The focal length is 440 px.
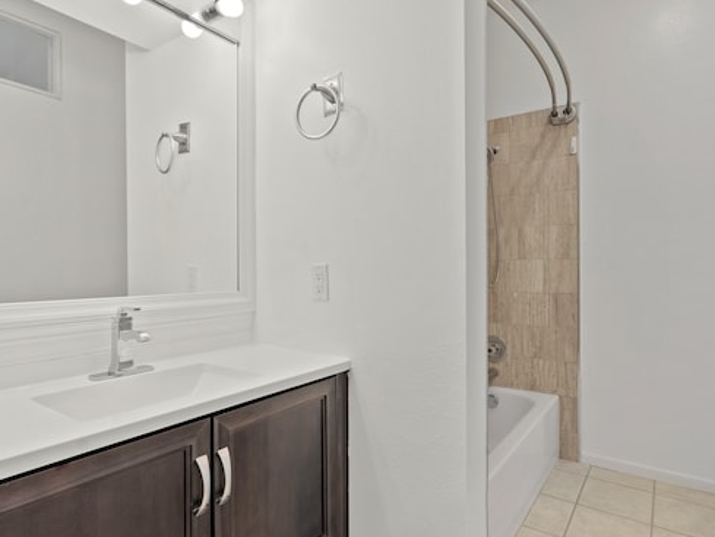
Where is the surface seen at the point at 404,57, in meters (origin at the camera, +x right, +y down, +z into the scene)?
(0.14, -0.61, 1.29)

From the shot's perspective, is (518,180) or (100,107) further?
(518,180)

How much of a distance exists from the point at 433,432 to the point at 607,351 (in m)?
1.53

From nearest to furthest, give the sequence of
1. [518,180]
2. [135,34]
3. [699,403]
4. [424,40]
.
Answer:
[424,40]
[135,34]
[699,403]
[518,180]

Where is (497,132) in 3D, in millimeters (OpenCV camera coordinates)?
(853, -821, 2614)

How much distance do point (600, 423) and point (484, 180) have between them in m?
1.80

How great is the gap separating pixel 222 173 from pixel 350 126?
561 mm

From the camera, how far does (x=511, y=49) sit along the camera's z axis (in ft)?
8.49

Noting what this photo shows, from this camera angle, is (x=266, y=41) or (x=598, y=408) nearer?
(x=266, y=41)

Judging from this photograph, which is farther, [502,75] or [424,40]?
[502,75]

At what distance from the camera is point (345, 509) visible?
1367 millimetres

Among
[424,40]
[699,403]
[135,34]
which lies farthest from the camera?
[699,403]

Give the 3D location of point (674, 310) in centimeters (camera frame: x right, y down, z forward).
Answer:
(158, 21, 207)

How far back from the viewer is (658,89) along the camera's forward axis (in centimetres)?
211

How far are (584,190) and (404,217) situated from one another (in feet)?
5.06

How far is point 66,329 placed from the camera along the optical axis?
126 cm

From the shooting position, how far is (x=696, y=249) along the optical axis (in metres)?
2.01

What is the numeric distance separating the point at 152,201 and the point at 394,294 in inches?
34.8

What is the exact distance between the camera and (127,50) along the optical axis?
4.87 feet

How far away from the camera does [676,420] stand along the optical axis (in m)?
2.06

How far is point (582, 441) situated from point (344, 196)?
1.97 m

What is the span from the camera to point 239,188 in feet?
5.60

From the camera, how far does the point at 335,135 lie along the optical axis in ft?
4.78
